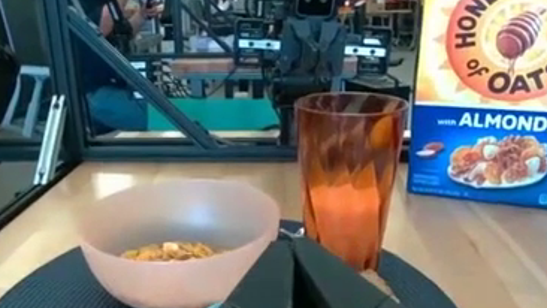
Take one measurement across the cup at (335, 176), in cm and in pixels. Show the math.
Real size ≈ 7.4 cm
Endpoints: (300, 171), (392, 186)
Size in pixels = √((392 - 300)² + (186 - 171)²) = 93 px
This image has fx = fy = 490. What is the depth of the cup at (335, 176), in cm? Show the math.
Distance from the camera = focal length · real size / size in pixels = 490 · 7.4 / 93 = 39.0 cm
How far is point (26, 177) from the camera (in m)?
0.728
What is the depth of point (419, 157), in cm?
61.1
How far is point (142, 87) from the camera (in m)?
0.755
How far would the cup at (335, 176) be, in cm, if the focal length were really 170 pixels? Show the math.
Distance from the camera = focal length · real size / size in pixels = 170 · 7.4 / 93 = 13.5 cm
